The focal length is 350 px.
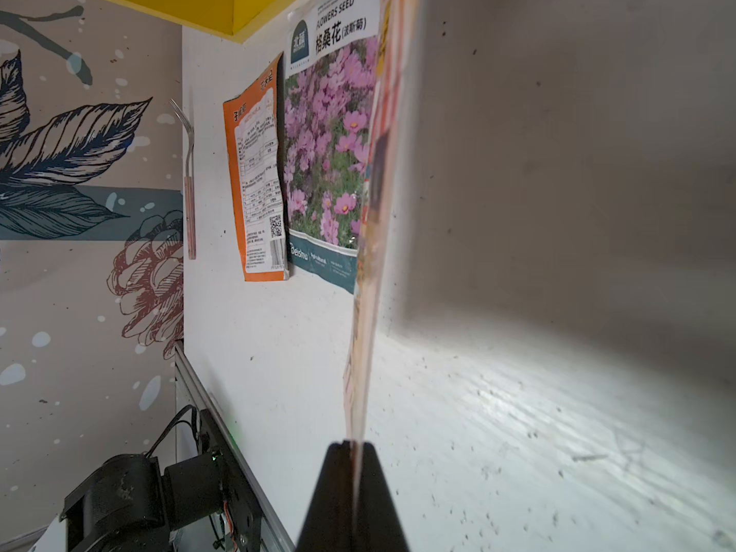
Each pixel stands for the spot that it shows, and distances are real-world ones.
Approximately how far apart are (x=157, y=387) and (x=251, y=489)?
407 millimetres

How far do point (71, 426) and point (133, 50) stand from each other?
0.602 meters

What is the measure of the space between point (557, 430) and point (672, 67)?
0.111 m

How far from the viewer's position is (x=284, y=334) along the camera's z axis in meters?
0.294

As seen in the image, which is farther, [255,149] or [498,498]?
[255,149]

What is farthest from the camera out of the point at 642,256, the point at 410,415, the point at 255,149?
the point at 255,149

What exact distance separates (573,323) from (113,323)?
2.303 feet

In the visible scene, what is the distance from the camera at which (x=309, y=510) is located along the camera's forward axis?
2.89 inches

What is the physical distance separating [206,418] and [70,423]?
0.316 metres

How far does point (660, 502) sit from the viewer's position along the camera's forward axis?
111mm

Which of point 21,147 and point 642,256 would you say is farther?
point 21,147

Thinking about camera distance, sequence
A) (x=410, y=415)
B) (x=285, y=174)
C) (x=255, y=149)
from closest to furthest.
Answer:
(x=410, y=415) → (x=285, y=174) → (x=255, y=149)

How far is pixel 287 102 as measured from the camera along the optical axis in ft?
0.829

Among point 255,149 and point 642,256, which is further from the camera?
point 255,149

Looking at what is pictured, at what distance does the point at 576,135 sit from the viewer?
0.118 meters

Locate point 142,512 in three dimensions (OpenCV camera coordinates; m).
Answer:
(-0.222, 0.216, 0.336)

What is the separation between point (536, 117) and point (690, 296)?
69 mm

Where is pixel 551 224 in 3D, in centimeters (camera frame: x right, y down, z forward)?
(6.4, -1.7, 12.6)

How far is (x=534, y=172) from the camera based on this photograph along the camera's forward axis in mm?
129

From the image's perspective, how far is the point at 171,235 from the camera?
2.021ft

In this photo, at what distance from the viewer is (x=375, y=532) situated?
0.214ft

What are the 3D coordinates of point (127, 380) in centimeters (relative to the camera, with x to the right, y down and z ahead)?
(-44.8, 18.1, 62.6)

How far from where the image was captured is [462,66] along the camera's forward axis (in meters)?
0.147
